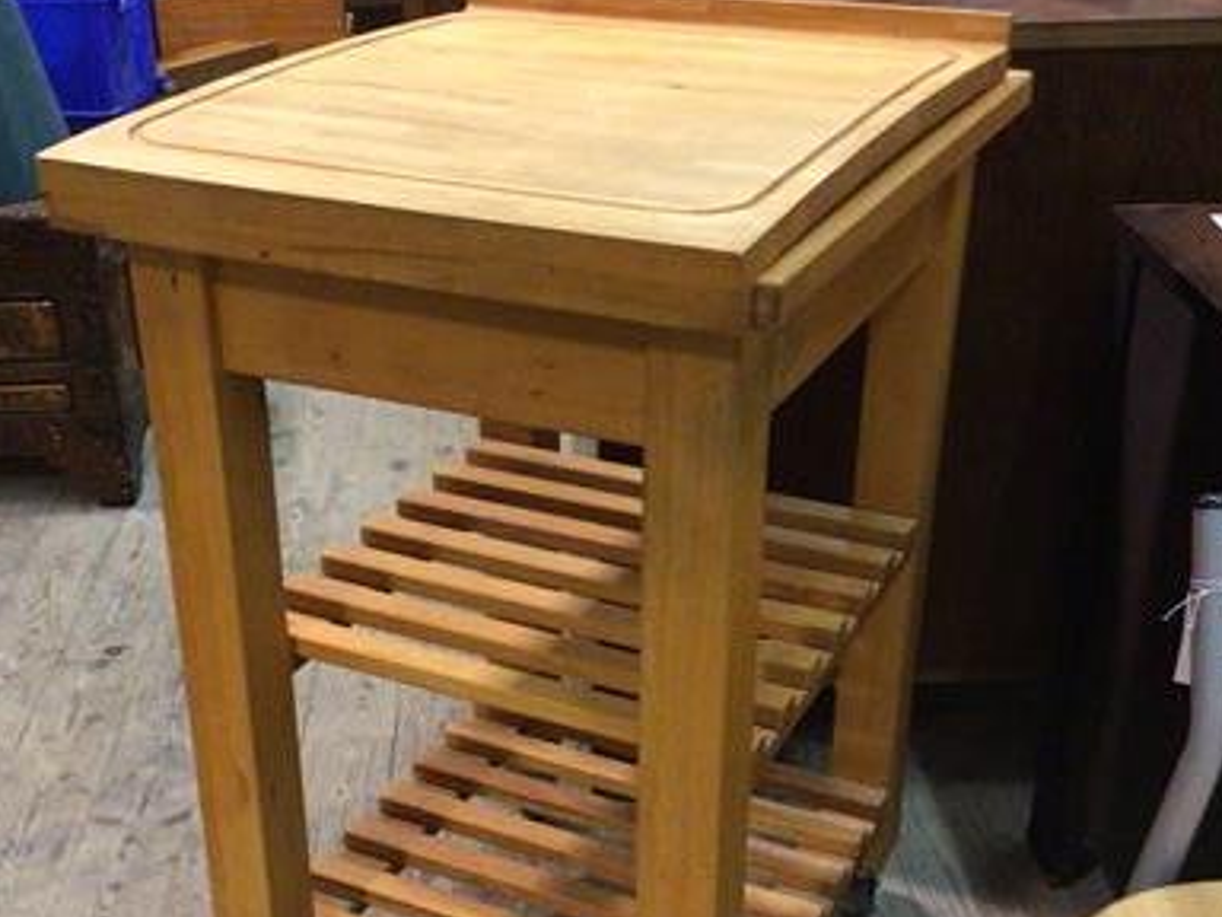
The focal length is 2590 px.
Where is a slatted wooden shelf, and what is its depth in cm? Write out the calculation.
Location: (568, 593)
Edges: (287, 587), (873, 593)
Size in the image = sqrt((873 - 287)**2 + (593 - 587)**2) = 586 px
Real size ~ 50.6 cm
Depth = focal length * real size / size in the image = 2590 * 50.6 / 586 = 223.6 cm
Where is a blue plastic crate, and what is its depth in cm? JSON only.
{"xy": [77, 23], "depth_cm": 341.2}
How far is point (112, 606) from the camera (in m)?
3.104
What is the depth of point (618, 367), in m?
1.867
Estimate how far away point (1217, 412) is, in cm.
224.1
